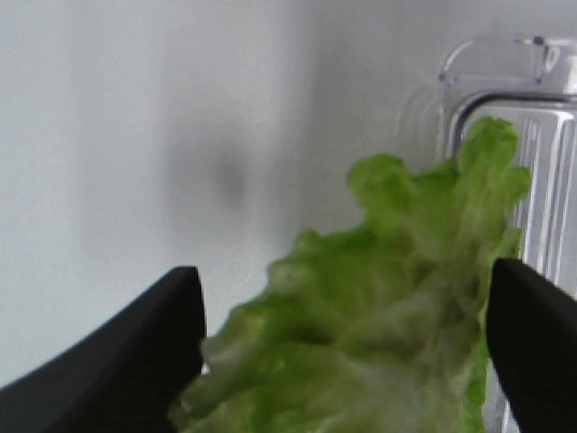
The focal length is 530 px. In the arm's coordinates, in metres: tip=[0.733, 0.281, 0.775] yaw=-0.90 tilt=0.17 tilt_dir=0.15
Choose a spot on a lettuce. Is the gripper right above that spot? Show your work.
Lettuce: at (360, 343)
Where the gripper would land: (342, 300)
Offset right in the image ≈ 0.000 m
Offset up in the image ≈ 0.005 m (measured in the arm's xy plane; from this camera angle, the point appears below the landing spot)
Image right, in the arm's axes = (cos(yaw), sin(yaw)) = (cos(-0.90), sin(-0.90)) = (0.622, -0.783)
Image up, in the arm's axes = (-sin(yaw), cos(yaw)) = (0.783, 0.622)
Move = offset right × image right + offset up × image up = 0.000 × (0.622, -0.783) + 0.005 × (0.783, 0.622) = (0.004, 0.003) m
New position = tip + move = (0.733, 0.281) + (0.004, 0.003) = (0.737, 0.284) m
Length of the move = √(0.004² + 0.003²) = 0.005 m
Lined up (within 0.02 m)? 0.005 < 0.02, so yes
